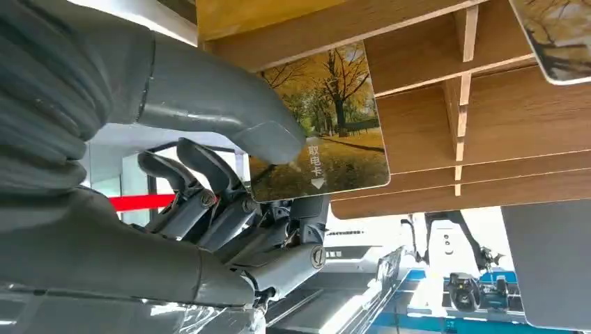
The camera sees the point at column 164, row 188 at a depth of 11.7 ft.
